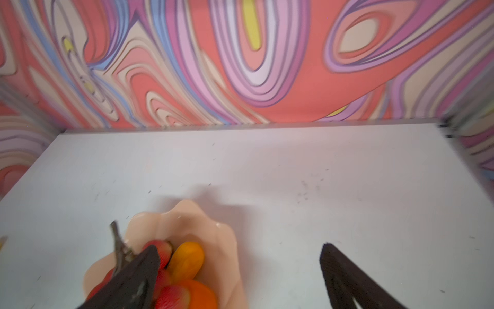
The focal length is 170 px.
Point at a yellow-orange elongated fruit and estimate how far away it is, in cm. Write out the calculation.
Pixel: (187, 260)
Edges: (173, 255), (198, 271)
Apparent size = √((198 - 173)² + (271 - 255)²) = 30 px
Actual size ≈ 4.8 cm
Distance = focal length · actual size / apparent size = 170 · 4.8 / 30 = 27.2 cm
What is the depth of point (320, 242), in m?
0.302
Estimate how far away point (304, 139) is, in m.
0.430
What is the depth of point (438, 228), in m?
0.286
